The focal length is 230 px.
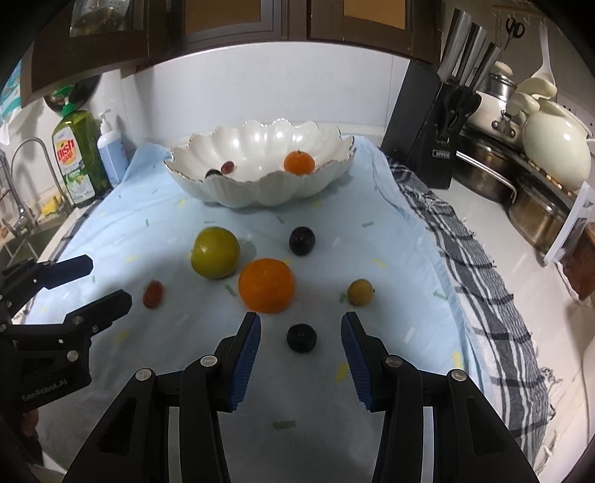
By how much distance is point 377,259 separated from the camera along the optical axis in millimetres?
221

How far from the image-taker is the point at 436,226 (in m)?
0.273

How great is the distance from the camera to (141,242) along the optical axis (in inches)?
9.56

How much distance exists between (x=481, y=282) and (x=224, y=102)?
53.3 cm

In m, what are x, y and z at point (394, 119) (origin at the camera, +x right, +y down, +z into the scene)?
(0.188, -0.275, 0.374)

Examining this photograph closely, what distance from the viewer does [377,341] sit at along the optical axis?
87 mm

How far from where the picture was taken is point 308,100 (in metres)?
0.401

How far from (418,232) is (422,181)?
17.7 cm

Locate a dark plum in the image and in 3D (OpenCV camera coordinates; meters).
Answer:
[301,337], at (0.001, 0.058, 0.156)

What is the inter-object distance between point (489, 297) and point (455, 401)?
212 millimetres

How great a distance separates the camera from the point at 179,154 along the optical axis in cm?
31.0

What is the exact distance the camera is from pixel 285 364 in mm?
151

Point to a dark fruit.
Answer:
[213, 173]

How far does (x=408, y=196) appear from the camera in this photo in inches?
12.99

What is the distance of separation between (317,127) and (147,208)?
0.331m

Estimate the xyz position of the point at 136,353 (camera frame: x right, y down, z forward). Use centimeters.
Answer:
(-13.9, 8.2, 14.5)

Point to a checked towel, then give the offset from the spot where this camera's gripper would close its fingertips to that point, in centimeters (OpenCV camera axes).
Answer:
[480,268], offset (22.0, -2.1, 9.0)

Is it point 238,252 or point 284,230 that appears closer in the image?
point 238,252

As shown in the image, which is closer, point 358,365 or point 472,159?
point 358,365
